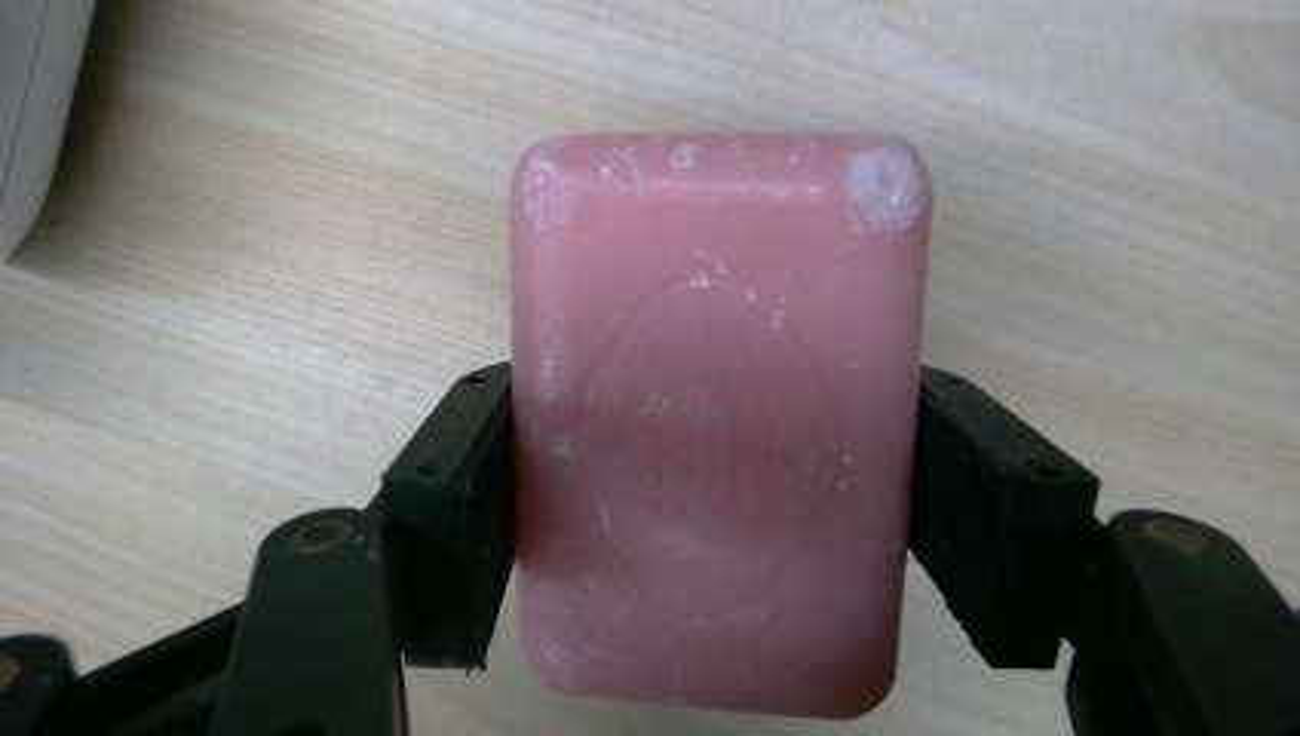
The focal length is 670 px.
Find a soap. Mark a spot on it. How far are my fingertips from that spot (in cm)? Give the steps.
Where the fingertips would meet: pixel (701, 406), depth ≈ 11.2 cm
Soap: pixel (722, 421), depth ≈ 7.7 cm
Ahead = object depth - fingertip depth = 7.7 - 11.2 = -3.5 cm
Right of the fingertips ≈ 0.0 cm
Down from the fingertips ≈ 0.0 cm
Straight-line distance = √(ahead² + right² + down²) = √((-3.5)² + 0.0² + 0.0²) = 3.5 cm
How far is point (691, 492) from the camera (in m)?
0.079
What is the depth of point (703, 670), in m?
0.082
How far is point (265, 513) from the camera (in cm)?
16.4
